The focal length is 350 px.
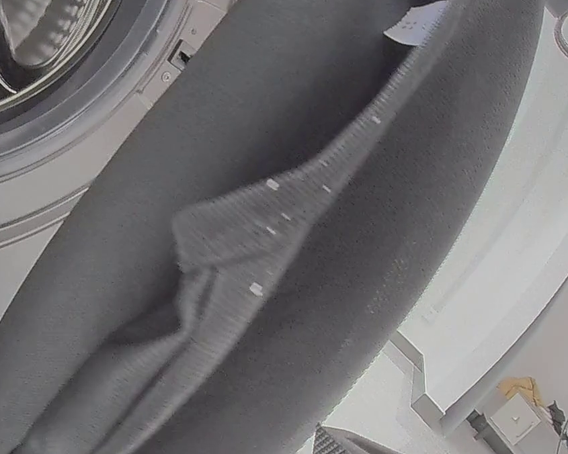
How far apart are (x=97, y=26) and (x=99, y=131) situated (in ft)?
0.317

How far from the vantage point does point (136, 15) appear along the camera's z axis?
0.216 metres

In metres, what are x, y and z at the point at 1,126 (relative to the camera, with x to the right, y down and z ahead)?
(-0.199, -0.082, 0.195)

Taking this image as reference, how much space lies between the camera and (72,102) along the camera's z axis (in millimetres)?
209

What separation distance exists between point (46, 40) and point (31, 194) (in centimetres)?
32.9

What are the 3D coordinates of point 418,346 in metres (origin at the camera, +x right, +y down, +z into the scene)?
(0.978, 0.794, 2.456)

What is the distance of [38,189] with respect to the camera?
221mm

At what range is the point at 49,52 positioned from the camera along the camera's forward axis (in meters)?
0.402

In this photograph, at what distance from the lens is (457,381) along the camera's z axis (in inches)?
60.93

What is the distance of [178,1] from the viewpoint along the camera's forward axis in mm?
233

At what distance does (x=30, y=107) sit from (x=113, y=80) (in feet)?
0.248

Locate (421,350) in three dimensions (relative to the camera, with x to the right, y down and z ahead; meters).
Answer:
(0.990, 0.816, 2.424)

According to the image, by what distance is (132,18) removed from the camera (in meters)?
0.218

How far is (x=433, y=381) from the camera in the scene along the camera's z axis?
166.3 centimetres

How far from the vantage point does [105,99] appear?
230 millimetres
